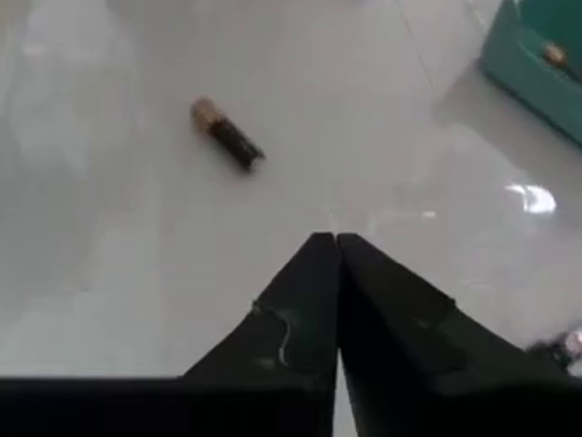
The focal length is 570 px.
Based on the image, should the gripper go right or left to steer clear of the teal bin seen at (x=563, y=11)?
left
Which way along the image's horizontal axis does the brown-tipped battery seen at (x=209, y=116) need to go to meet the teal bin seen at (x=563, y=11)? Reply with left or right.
right
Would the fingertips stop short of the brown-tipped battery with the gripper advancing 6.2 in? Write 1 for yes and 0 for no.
1
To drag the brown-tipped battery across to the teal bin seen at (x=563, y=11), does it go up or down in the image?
up
